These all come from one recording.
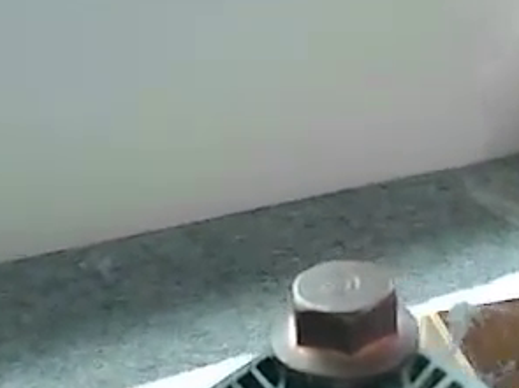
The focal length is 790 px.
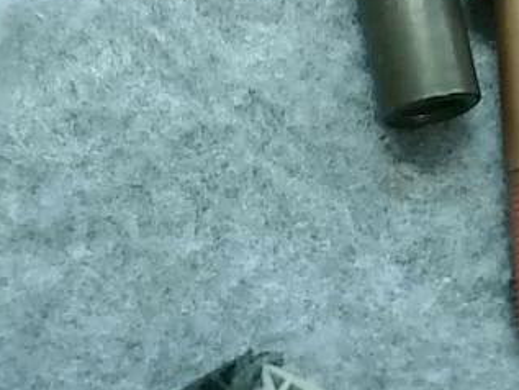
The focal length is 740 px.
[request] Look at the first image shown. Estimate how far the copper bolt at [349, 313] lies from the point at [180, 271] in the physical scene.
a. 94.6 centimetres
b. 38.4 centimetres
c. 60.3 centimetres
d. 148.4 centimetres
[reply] b
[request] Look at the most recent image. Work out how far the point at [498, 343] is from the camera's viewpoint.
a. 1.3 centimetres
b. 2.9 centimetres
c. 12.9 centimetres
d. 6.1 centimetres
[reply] c
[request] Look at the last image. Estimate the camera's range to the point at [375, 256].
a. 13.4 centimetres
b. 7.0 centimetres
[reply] a
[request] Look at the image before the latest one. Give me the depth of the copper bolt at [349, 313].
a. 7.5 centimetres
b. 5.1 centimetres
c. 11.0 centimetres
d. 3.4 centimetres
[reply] c
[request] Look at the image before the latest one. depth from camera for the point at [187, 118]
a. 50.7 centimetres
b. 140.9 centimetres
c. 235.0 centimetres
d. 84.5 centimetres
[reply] a
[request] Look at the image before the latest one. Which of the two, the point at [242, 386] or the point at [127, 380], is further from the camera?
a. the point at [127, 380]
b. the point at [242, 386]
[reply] a
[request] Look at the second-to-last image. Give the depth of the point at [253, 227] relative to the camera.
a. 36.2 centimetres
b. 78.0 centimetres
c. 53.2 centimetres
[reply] c
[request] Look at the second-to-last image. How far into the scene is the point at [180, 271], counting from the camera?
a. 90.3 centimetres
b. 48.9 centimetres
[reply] b
